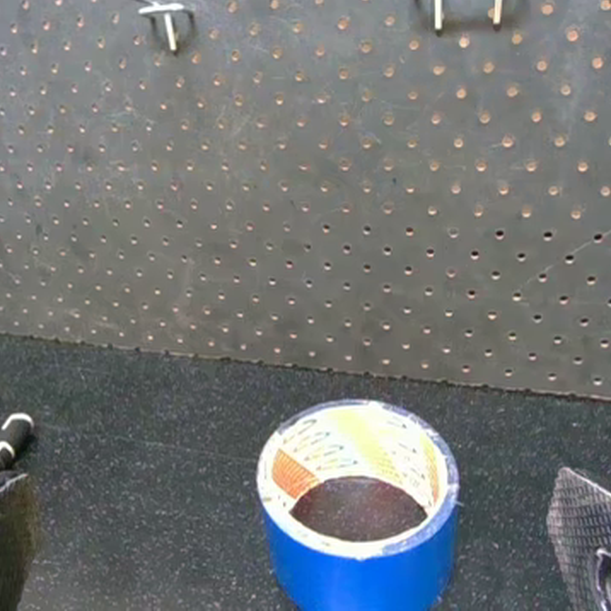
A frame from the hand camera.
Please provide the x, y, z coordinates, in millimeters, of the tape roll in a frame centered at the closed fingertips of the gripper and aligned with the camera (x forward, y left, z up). [192, -30, -37]
